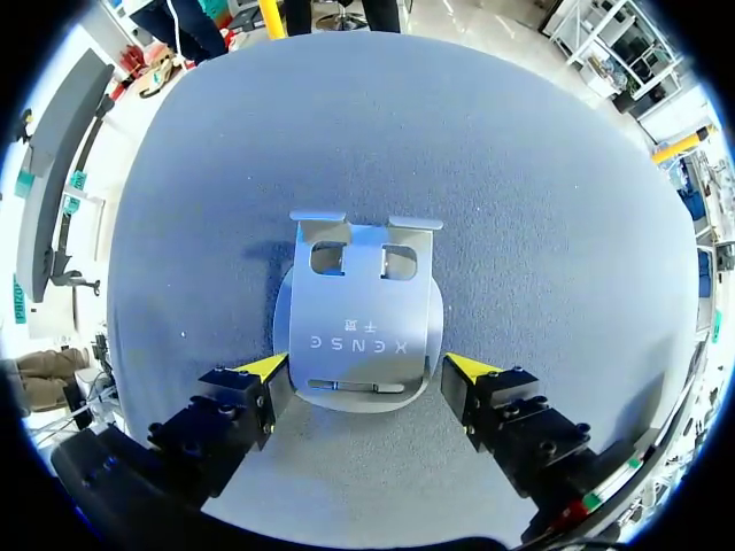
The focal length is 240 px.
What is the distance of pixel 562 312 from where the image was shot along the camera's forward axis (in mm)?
120

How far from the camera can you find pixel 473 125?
128mm

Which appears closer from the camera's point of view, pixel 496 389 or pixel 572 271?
pixel 496 389

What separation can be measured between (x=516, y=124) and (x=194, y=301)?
9.62 inches

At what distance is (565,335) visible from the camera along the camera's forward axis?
11.9 centimetres

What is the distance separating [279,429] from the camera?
0.110 metres

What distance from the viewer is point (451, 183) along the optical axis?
12.4cm

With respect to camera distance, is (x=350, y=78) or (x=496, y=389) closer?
(x=496, y=389)

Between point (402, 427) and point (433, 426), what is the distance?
0.018 meters

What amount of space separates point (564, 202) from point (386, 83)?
0.491ft

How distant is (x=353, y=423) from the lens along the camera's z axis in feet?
0.366

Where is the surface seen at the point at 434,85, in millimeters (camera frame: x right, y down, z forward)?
(46, -130, 131)

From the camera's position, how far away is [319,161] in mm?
123

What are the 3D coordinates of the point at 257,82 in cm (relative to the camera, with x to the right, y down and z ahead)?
(-8.4, -14.1, 12.8)

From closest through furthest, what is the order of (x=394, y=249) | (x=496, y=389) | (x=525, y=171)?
(x=496, y=389)
(x=394, y=249)
(x=525, y=171)

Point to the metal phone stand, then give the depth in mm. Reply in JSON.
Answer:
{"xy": [362, 310], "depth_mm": 98}

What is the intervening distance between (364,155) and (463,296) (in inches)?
3.65

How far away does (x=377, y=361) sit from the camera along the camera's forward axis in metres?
0.096
